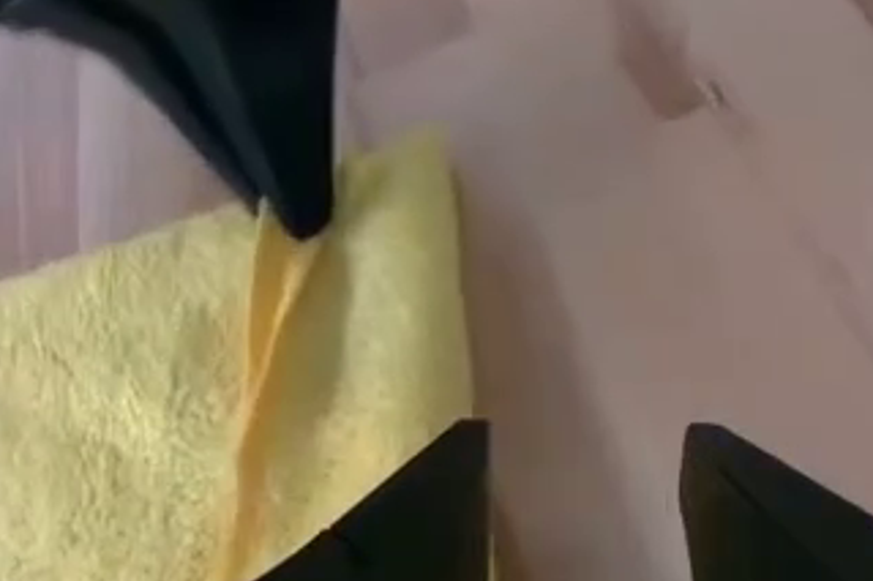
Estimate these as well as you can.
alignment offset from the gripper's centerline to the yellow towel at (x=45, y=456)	Left by 12.2 cm; down by 4.6 cm
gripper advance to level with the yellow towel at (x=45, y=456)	8.5 cm
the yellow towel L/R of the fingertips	Left
